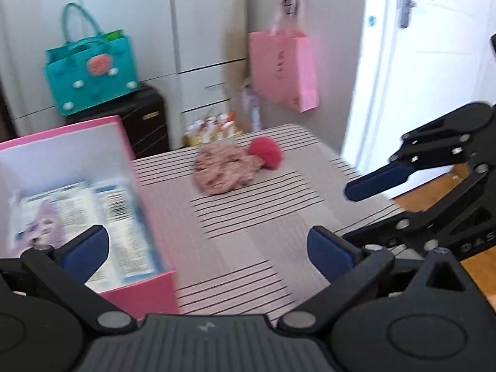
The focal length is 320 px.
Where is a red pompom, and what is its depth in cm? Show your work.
Position in the image: (266, 152)
Edges: (253, 139), (280, 164)
Apparent size = √((280 - 253)² + (164 - 139)²) = 37 px
Physical size ≈ 6.0 cm
Depth = focal length × physical size / apparent size = 320 × 6.0 / 37 = 51.9 cm
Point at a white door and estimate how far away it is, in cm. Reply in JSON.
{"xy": [435, 21], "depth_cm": 83.3}
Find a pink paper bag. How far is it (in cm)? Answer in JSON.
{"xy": [283, 70], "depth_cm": 107.6}
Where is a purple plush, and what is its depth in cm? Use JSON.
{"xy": [47, 220], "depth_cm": 36.4}
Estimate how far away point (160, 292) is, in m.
0.231
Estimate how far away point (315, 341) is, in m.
0.052
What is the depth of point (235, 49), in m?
1.375
